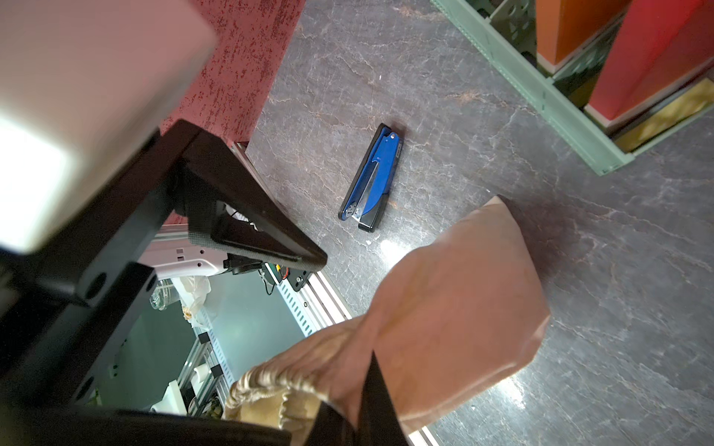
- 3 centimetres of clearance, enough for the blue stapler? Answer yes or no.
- no
